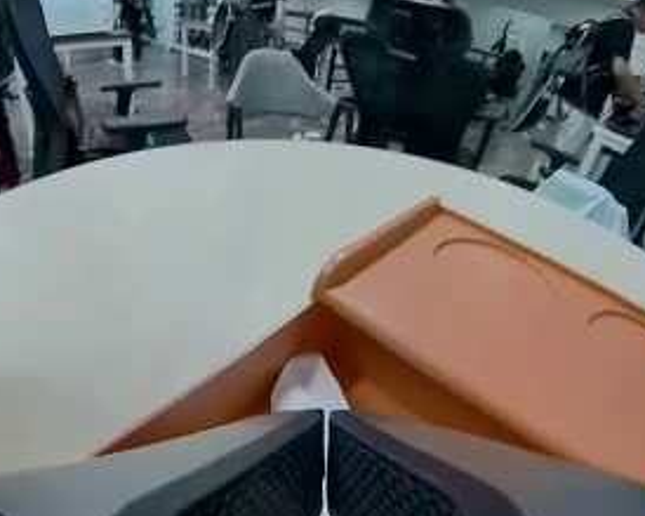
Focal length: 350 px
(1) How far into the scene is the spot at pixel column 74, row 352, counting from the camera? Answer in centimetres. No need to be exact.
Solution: Around 22 centimetres
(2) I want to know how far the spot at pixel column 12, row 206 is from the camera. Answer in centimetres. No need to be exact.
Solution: Around 32 centimetres
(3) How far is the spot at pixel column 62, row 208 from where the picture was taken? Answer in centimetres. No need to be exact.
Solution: Around 33 centimetres
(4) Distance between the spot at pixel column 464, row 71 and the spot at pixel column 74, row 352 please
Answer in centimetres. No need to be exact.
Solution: Around 108 centimetres
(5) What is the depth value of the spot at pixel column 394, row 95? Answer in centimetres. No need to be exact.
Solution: Around 108 centimetres
